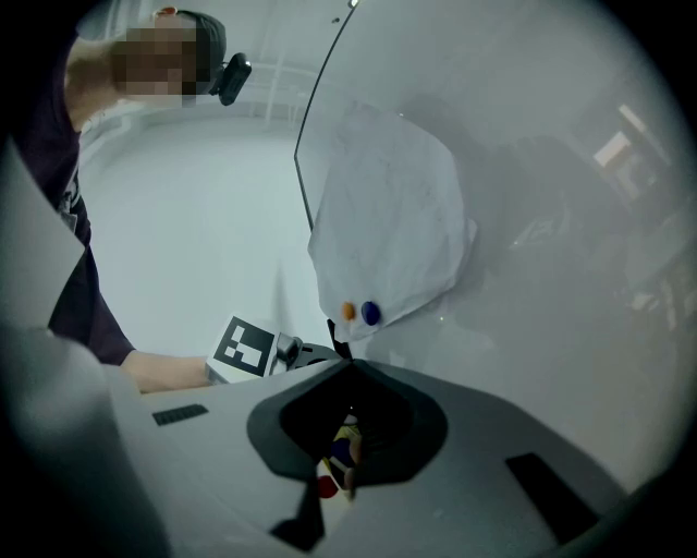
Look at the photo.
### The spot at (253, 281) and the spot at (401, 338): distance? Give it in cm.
62.7 centimeters

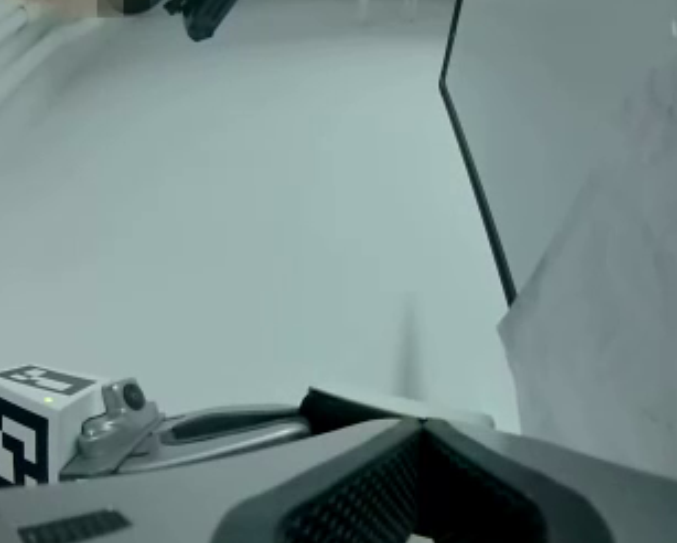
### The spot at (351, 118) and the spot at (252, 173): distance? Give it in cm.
38.5 centimeters

